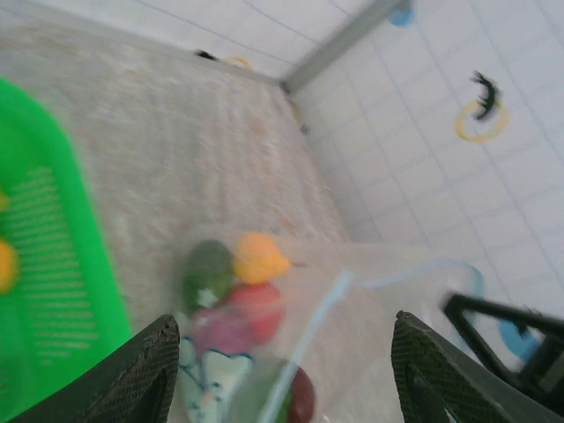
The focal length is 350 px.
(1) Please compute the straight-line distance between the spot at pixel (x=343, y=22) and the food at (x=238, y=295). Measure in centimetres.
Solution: 60.6
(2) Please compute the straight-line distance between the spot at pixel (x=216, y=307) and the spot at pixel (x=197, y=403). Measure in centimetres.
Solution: 8.6
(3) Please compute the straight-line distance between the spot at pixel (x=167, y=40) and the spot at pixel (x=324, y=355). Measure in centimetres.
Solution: 55.0
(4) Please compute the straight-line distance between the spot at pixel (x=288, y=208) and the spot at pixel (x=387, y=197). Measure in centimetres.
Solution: 25.2
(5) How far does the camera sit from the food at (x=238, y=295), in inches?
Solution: 14.4
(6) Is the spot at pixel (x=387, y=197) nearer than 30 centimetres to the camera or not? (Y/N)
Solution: N
